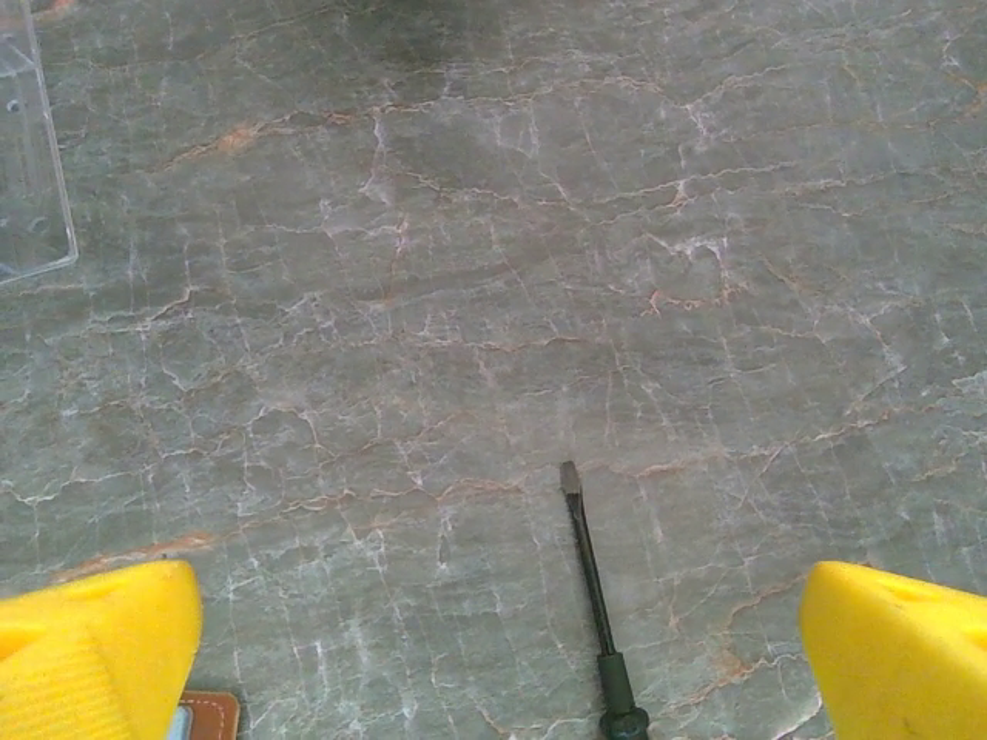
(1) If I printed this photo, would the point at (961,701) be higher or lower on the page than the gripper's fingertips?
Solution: Lower.
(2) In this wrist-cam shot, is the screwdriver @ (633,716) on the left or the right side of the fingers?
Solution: Right.
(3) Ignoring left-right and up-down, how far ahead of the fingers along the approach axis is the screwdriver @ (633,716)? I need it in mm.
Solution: 53 mm.
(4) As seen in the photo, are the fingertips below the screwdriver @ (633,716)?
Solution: No.
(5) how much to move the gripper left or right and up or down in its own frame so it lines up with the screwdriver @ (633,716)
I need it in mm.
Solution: 42 mm to the right, 110 mm down.
